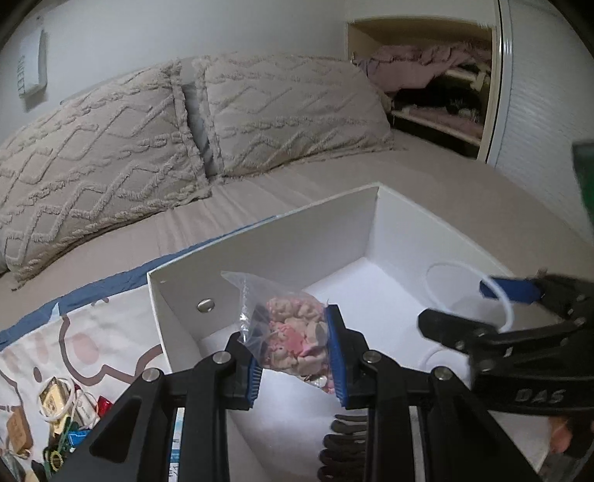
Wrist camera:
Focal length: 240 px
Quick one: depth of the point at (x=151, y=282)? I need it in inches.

6.2 in

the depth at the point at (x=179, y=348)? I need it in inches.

5.8 in

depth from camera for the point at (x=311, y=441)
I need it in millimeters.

155 mm

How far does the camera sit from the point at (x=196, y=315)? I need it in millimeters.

213 mm

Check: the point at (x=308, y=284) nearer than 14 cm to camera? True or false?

False

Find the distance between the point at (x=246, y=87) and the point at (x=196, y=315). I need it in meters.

0.560 m

